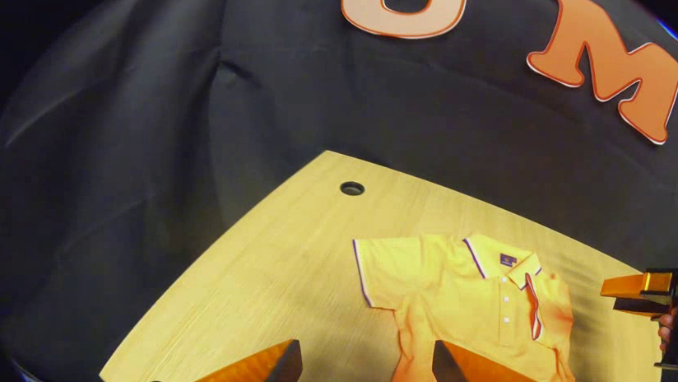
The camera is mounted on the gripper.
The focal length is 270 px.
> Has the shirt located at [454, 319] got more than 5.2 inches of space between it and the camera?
yes
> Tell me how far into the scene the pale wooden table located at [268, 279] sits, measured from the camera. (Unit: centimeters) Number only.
35.2
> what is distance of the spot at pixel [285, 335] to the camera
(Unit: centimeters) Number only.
27.7
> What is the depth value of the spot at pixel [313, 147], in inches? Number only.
29.2
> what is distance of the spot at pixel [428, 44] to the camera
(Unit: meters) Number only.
0.467
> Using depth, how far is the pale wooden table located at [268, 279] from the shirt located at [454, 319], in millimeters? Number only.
279
